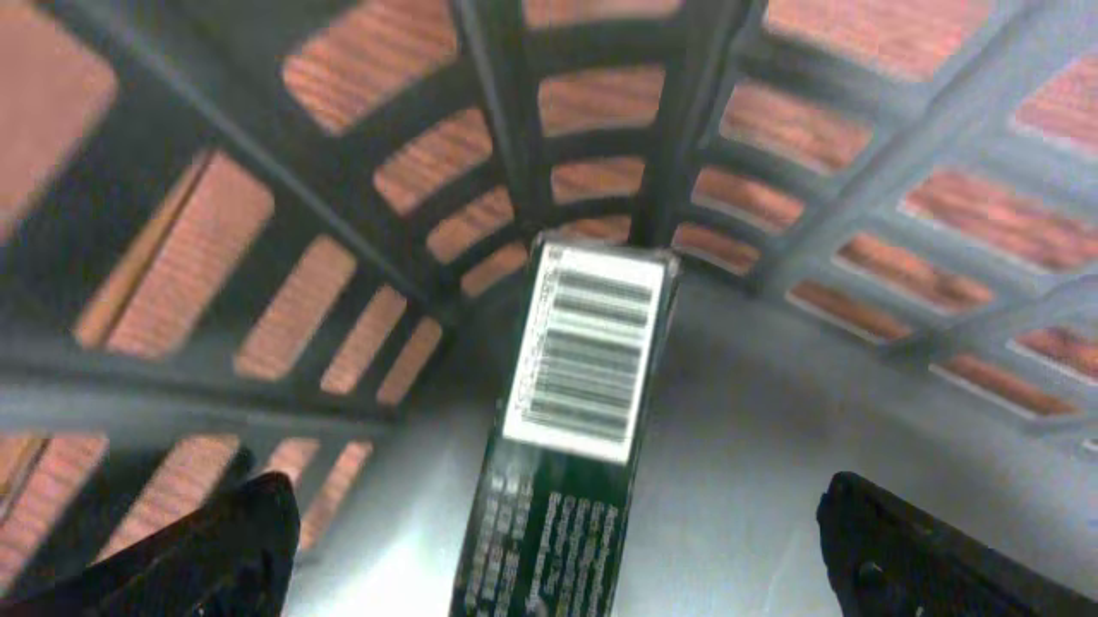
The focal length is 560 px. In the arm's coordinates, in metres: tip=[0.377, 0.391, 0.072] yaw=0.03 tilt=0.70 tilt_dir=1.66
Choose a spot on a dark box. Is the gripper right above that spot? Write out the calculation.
Dark box: pixel (575, 412)
Spot straight below the gripper: (547, 505)
Gap right in the image: about 0.004 m
Gap up in the image: about 0.015 m
Image right, in the arm's axes = (cos(yaw), sin(yaw)) = (cos(0.03), sin(0.03)) = (1.000, 0.030)
Image up, in the arm's axes = (-sin(yaw), cos(yaw)) = (-0.030, 1.000)
Move = gap right * image right + gap up * image up = 0.004 * (1.000, 0.030) + 0.015 * (-0.030, 1.000) = (0.004, 0.015) m
Goal = tip + move = (0.377, 0.391) + (0.004, 0.015) = (0.381, 0.406) m
Distance to move = sqrt(0.004^2 + 0.015^2) = 0.016 m
Lined up (within 0.02 m)? 0.016 < 0.02, so yes
